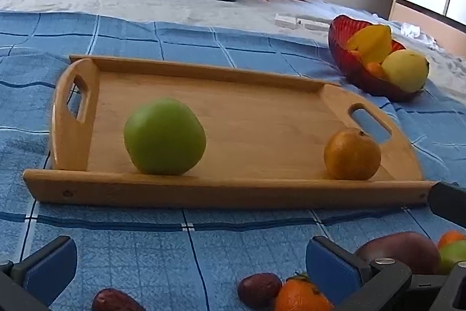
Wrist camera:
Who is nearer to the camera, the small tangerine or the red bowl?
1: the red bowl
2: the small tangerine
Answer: 2
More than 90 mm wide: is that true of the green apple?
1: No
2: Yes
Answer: 1
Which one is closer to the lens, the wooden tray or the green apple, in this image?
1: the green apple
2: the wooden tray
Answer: 1
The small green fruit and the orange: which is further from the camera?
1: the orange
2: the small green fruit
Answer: 1
